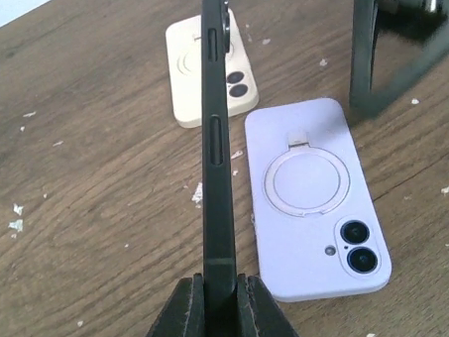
Prompt: distance from camera to the lavender plastic phone case located at [321, 247]? A rough figure will do.
Response: about 23 cm

Prompt: Ignore everything else; how wide is the lavender plastic phone case located at [321, 247]? A rough figure will do.
Response: about 7 cm

